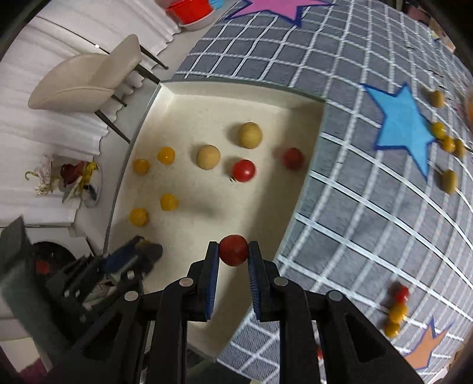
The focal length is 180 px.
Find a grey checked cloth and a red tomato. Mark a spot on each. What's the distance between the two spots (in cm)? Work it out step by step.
Grey checked cloth: pixel (369, 207), depth ≈ 13.9 cm
Red tomato: pixel (233, 250), depth ≈ 10.9 cm
Gap across the image ≈ 13.4 cm
Depth gap = 13.9 - 10.9 = 3.0 cm
Distance = √(gap across the image² + depth gap²) = √(13.4² + 3.0²) = 13.7 cm
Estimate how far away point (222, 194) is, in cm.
18.7
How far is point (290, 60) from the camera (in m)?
0.172
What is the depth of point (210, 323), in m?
0.185
